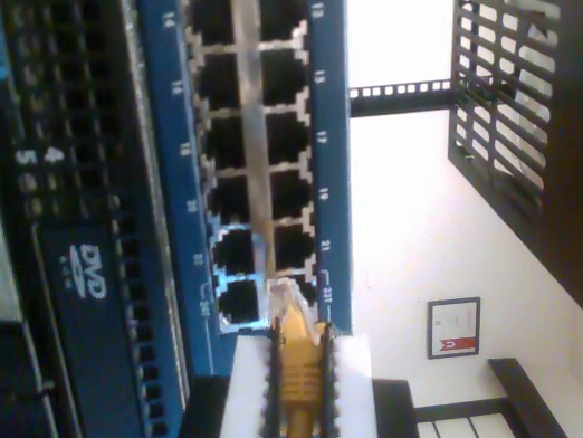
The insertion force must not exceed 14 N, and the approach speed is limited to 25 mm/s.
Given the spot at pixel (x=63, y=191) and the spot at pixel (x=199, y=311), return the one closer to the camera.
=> the spot at pixel (x=63, y=191)
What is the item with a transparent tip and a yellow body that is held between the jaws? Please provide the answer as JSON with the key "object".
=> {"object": "network cable plug"}
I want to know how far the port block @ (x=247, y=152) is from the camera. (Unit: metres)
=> 0.156 m
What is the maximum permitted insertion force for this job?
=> 14 N
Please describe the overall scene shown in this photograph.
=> A gripper holds a yellow cable with a clear plug in front of a blue panel containing two columns of network ports. Black equipment stands to the left of the panel. A white wall with a small framed document and dark slotted metalwork is visible on the right.
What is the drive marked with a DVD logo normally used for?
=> It is normally used for reading optical discs.
